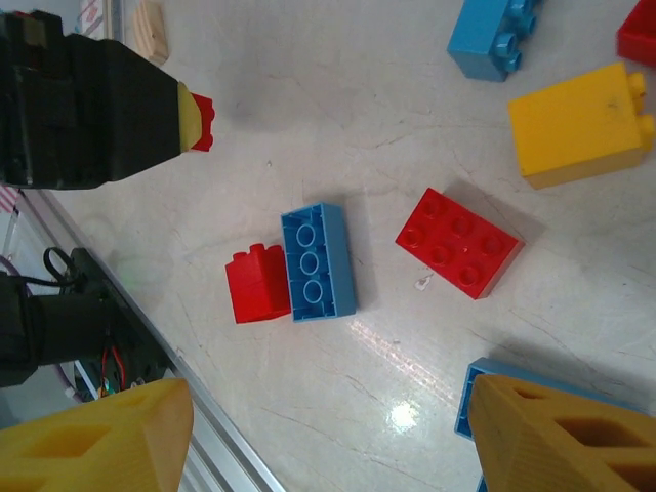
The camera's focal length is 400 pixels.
Of the two ends of the x-interval covering the yellow block at pixel (x=581, y=127) and the blue brick at pixel (x=322, y=292), which, left or right, is set by the blue brick at pixel (x=322, y=292)?
A: left
B: right
A
Making a collage where they overlap and the real depth order is kept, which of the blue brick at pixel (x=322, y=292) or the yellow block at pixel (x=581, y=127) goes behind?
A: the blue brick
B: the yellow block
A
Which is safer from a crop that removes the top part of the photo, the yellow block at pixel (x=581, y=127) or the blue brick at pixel (x=322, y=292)?
A: the yellow block
B: the blue brick
B
In a y-up frame laid over the photo, is the y component of the offset vector from the blue brick at pixel (x=322, y=292) toward the yellow block at pixel (x=581, y=127) positive or negative?
A: negative
B: positive
B
Switching sharp focus from the yellow block at pixel (x=581, y=127) to the blue brick at pixel (x=322, y=292), should the focus distance move farther or nearer?
A: nearer
B: farther
B
If this photo were cropped to just its right half, would most of the yellow block at pixel (x=581, y=127) survive the crop?
A: no
B: yes
B
